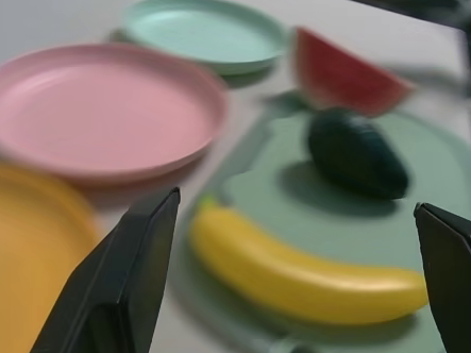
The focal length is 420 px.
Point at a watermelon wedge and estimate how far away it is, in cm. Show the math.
Pixel: (332, 77)
Endpoints: (294, 60), (389, 109)
Apparent span = √((389 - 294)² + (109 - 60)²) = 107 px
Actual span ≈ 10.4 cm
Depth = focal length · actual span / apparent span = 420 · 10.4 / 107 = 40.8 cm
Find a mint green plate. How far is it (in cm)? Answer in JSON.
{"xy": [233, 37], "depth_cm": 50.9}
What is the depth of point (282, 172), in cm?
33.7
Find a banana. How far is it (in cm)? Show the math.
Pixel: (303, 286)
Endpoints: (189, 236), (407, 313)
Apparent span = √((407 - 189)² + (313 - 236)²) = 231 px
Actual span ≈ 12.8 cm
Depth = focal length · actual span / apparent span = 420 · 12.8 / 231 = 23.3 cm
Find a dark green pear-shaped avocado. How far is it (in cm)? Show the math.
Pixel: (353, 156)
Endpoints: (309, 130), (408, 179)
Apparent span = √((408 - 309)² + (179 - 130)²) = 110 px
Actual span ≈ 8.2 cm
Depth = focal length · actual span / apparent span = 420 · 8.2 / 110 = 31.3 cm
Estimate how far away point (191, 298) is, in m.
0.24
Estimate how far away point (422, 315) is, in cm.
24.8
